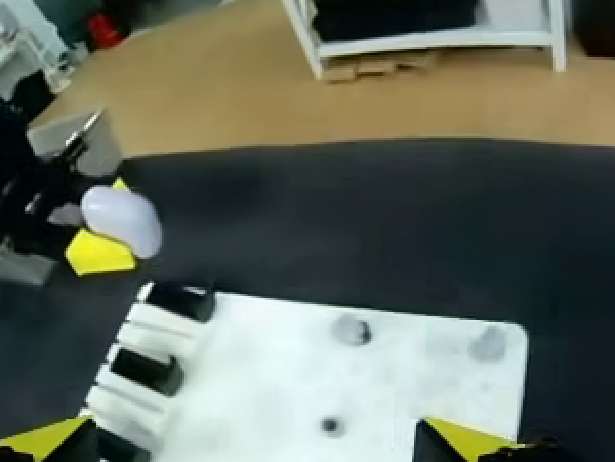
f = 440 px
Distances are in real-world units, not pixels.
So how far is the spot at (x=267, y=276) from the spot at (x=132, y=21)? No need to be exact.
475 cm.

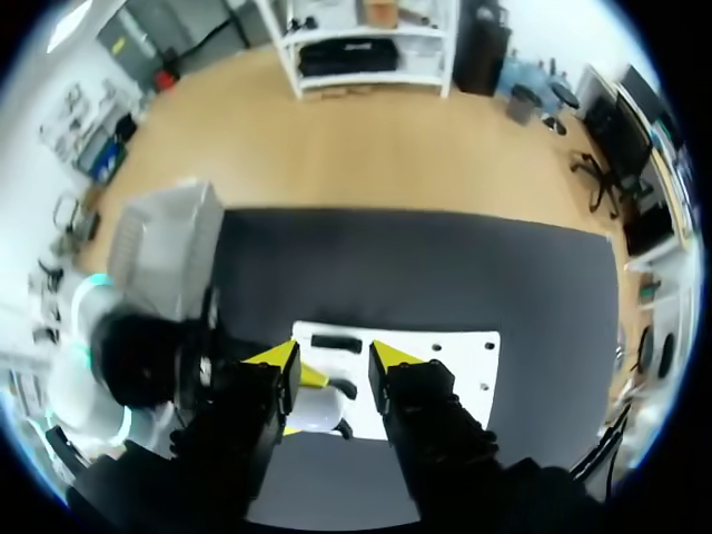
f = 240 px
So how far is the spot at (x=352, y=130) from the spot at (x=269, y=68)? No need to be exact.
162 cm.

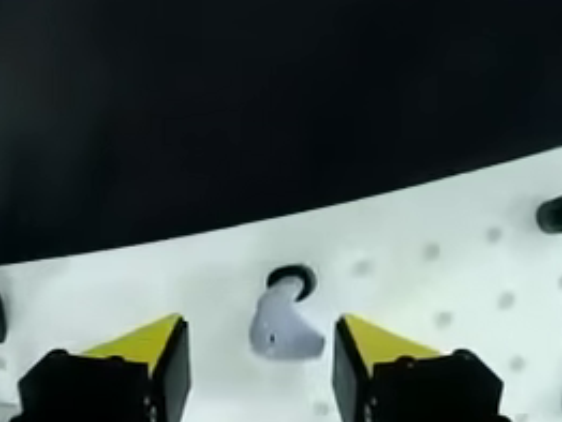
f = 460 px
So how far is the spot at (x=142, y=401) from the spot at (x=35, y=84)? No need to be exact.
15 cm.

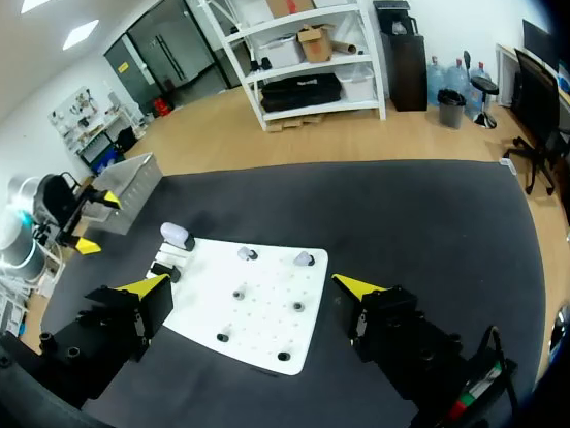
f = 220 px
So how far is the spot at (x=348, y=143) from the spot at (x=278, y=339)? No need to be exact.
160 cm.

